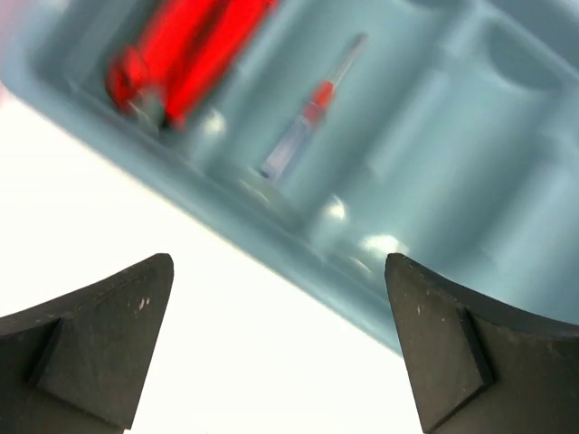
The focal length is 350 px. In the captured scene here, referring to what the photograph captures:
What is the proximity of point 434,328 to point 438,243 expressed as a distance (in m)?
0.268

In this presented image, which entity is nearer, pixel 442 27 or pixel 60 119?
pixel 60 119

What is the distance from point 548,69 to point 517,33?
0.152ft

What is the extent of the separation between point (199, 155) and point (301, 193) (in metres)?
0.100

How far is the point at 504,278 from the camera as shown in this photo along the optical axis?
0.351 m

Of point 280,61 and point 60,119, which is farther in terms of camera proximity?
point 280,61

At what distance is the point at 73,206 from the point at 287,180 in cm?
19.6

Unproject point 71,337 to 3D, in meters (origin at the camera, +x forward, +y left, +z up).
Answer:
(0.083, 0.052, -0.027)

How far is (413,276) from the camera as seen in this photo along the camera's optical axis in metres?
0.115

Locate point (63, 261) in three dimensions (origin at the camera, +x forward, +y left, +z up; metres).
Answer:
(0.320, 0.209, -0.037)

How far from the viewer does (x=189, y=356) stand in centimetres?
34.4

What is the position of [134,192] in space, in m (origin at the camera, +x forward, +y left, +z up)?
(0.326, 0.146, 0.027)

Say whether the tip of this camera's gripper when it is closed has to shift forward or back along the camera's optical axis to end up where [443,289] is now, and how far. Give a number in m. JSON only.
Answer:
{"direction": "back", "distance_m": 0.050}

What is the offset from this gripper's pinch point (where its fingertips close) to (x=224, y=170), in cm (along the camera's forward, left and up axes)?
(15.6, 5.2, 6.1)

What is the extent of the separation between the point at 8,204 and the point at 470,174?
1.423ft

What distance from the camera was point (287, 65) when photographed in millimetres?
328

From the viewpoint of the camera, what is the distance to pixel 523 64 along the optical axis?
32.8 cm

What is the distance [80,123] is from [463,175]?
0.332 metres

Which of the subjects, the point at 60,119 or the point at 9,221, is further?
the point at 9,221

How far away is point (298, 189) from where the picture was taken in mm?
333

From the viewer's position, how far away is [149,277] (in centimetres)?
12.7

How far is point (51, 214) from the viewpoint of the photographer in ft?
1.036

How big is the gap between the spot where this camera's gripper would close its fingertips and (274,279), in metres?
0.207

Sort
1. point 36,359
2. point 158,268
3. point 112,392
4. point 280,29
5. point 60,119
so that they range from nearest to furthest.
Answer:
point 36,359, point 112,392, point 158,268, point 60,119, point 280,29

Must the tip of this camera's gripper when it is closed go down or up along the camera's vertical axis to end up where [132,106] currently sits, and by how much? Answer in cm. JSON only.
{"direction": "up", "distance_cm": 10.3}

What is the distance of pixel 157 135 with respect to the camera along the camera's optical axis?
277mm

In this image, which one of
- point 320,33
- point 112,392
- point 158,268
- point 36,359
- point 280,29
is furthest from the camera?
point 320,33
